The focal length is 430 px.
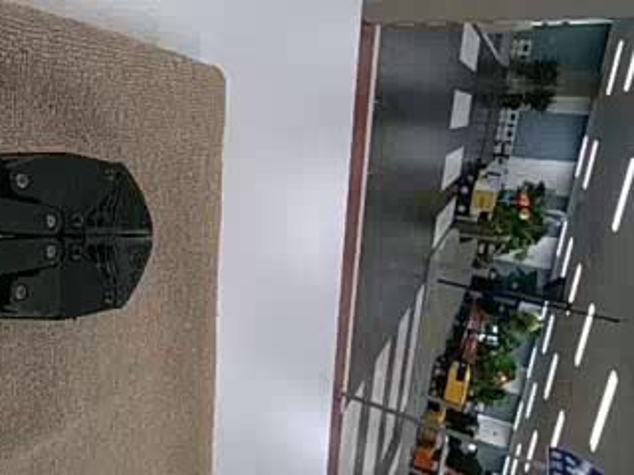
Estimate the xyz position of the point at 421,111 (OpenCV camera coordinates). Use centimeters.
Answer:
(108.7, -132.2, 455.5)

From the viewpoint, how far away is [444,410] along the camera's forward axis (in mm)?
8896

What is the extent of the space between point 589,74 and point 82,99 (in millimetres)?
13799

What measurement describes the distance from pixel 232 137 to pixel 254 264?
0.123m

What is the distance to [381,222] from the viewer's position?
3.897m

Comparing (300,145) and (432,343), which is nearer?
(300,145)

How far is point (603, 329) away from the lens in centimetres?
698.6

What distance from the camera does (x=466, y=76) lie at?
6.798 m

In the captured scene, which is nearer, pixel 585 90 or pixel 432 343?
pixel 432 343

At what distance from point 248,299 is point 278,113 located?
0.174 m

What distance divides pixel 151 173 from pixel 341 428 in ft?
13.118

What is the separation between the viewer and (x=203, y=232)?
1.036 ft

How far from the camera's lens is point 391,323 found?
195.91 inches

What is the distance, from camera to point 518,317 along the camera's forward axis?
39.325 ft

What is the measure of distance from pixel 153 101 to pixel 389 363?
17.476 ft

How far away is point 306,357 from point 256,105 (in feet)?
1.088

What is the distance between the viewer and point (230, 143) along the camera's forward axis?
1.096 ft

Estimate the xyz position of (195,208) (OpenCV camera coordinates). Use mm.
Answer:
(-88, -21, 304)

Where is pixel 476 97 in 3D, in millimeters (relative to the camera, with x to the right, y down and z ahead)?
(2990, -2630, 8187)

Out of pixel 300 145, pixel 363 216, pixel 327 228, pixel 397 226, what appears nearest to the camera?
pixel 300 145

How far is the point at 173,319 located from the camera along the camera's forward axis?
304 millimetres

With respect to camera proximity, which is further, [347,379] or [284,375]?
[347,379]

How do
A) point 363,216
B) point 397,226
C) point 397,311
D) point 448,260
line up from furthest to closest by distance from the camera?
1. point 448,260
2. point 397,311
3. point 397,226
4. point 363,216
